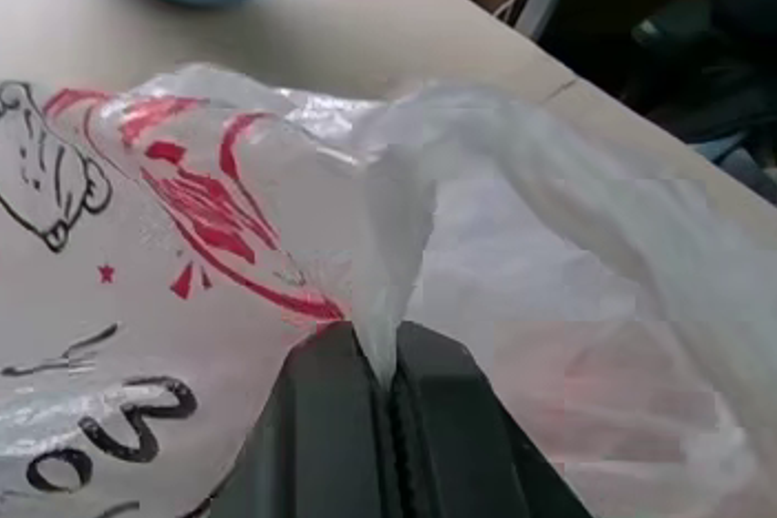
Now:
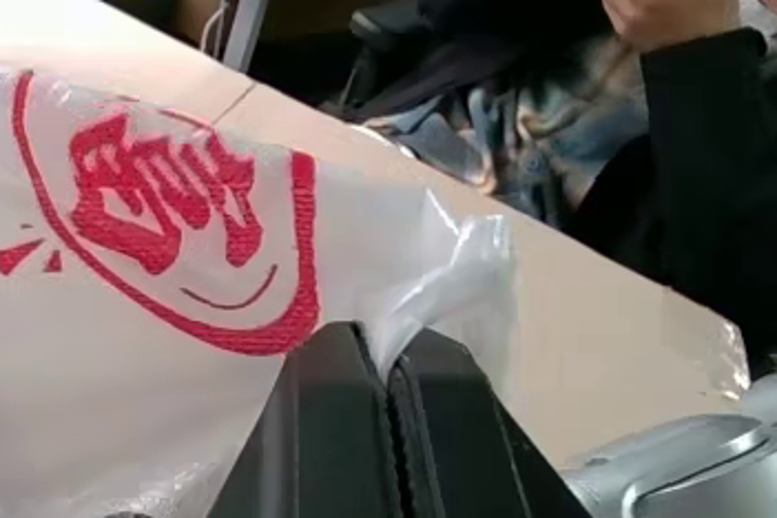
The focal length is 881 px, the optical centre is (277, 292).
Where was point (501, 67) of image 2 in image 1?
out of view
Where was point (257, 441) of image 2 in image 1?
on the gripper
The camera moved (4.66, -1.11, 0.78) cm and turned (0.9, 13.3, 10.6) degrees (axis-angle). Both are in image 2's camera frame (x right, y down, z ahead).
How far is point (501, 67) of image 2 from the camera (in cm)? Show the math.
In image 1: out of view, so can't triangulate
Depth ≈ 90.5 cm
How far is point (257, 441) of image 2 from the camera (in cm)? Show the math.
In image 1: it moves with the camera, so can't triangulate
Depth ≈ 7.4 cm
